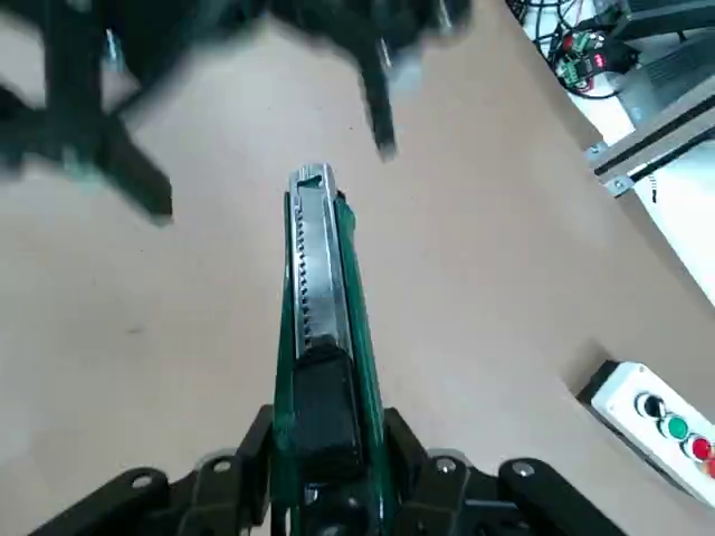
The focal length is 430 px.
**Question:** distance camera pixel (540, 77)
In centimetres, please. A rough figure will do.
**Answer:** About 62 cm

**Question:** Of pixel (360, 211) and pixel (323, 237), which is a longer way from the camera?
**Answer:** Pixel (360, 211)

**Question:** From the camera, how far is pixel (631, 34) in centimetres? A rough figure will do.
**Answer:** About 63 cm

